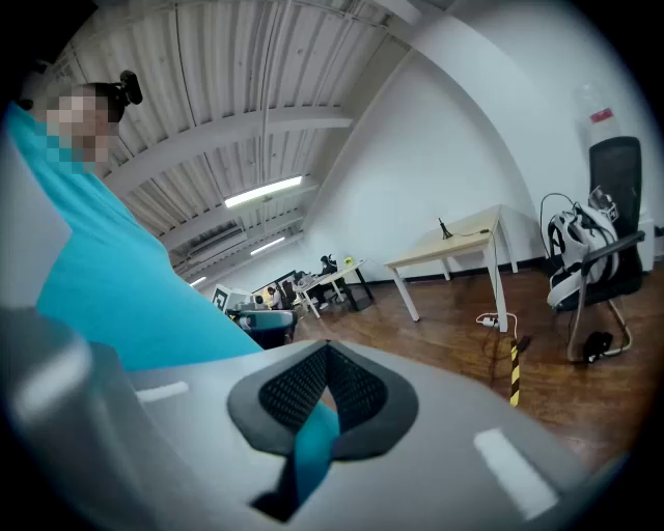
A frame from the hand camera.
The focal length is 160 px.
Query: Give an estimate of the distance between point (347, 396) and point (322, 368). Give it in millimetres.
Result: ~25 millimetres
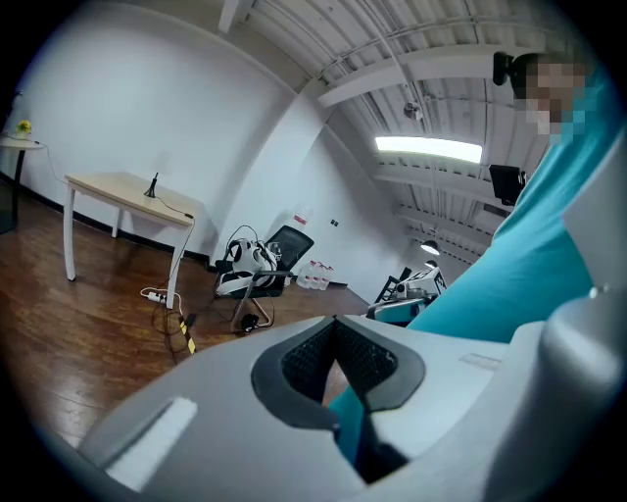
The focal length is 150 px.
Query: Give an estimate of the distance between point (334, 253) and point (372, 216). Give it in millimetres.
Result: ~1741 millimetres
